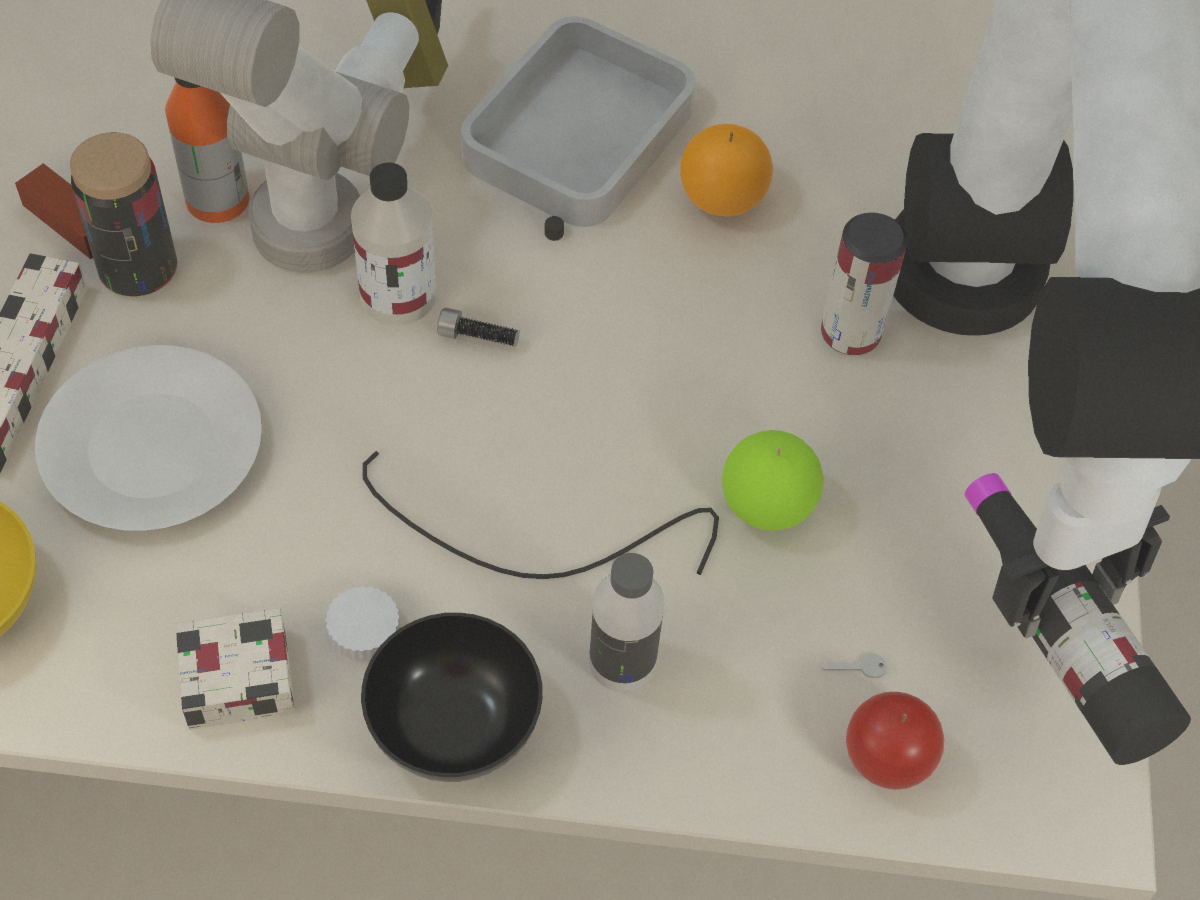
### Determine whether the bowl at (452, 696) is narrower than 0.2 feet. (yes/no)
no

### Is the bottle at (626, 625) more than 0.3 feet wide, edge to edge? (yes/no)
no

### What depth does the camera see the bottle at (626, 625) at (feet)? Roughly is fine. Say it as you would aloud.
four feet

